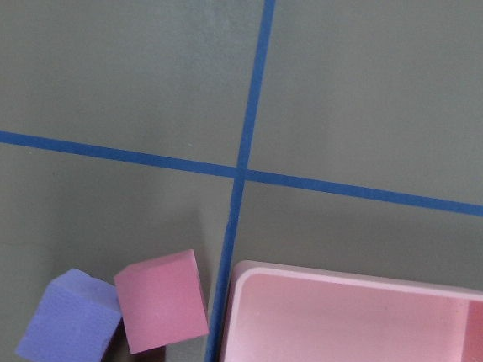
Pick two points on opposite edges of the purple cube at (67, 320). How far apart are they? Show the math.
Actual size ≈ 5.8 cm
Endpoints: (38, 307), (108, 340)
Apparent size = sqrt((108 - 38)^2 + (340 - 307)^2) = 77 px
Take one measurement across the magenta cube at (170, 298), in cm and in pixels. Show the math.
Actual size ≈ 6.1 cm
Endpoints: (122, 311), (201, 291)
Apparent size = sqrt((201 - 122)^2 + (311 - 291)^2) = 81 px
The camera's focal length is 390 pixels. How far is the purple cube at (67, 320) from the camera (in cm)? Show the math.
Distance = focal length * actual size / apparent size = 390 * 5.8 / 77 = 29.4 cm
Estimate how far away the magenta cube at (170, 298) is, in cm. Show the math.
Distance = focal length * actual size / apparent size = 390 * 6.1 / 81 = 29.4 cm
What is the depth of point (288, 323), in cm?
35.2
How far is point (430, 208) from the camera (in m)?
0.361
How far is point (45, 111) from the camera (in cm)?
34.5
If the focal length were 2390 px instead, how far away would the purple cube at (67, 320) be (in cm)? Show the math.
Distance = focal length * actual size / apparent size = 2390 * 5.8 / 77 = 180.0 cm
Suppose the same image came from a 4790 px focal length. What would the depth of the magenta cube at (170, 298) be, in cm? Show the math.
Distance = focal length * actual size / apparent size = 4790 * 6.1 / 81 = 360.7 cm
